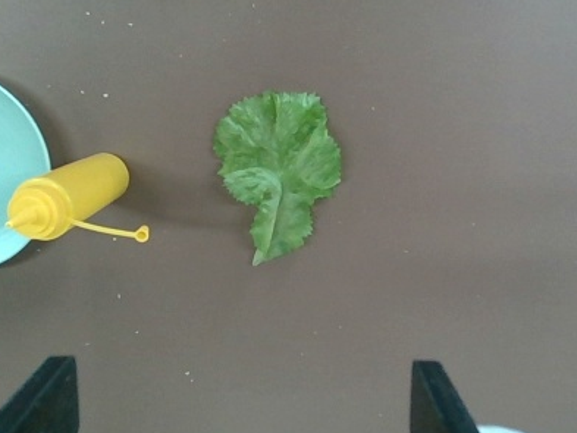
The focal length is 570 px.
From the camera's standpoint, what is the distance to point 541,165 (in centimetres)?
53.9

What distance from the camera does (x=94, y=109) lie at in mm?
538

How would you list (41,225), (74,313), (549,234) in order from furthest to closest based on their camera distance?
(74,313), (549,234), (41,225)

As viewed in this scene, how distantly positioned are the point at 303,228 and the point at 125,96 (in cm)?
21.2

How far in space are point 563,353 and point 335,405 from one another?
0.782 ft

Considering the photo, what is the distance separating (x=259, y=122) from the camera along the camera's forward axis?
530 mm

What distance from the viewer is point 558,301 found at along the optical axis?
1.884 feet

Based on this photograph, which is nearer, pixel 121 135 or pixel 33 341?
pixel 121 135

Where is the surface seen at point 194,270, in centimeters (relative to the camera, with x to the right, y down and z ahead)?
(-9.4, 5.4, 57.7)

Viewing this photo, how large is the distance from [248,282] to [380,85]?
23.3cm

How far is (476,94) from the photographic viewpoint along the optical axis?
524 millimetres

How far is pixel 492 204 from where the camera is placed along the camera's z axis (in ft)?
1.81

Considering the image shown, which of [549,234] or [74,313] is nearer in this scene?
[549,234]

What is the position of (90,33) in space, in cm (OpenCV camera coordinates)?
(-18.6, -17.2, 51.9)

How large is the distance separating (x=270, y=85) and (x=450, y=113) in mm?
171

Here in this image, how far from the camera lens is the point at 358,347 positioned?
593 mm

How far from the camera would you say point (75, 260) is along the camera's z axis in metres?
0.58

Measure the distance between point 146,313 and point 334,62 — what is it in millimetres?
315

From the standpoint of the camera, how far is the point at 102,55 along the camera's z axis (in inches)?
20.63

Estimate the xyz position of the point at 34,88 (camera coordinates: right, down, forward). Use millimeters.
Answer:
(-244, -123, 534)

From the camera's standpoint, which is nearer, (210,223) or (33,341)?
(210,223)

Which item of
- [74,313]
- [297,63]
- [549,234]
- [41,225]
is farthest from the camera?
[74,313]

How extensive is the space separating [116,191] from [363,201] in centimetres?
23.3
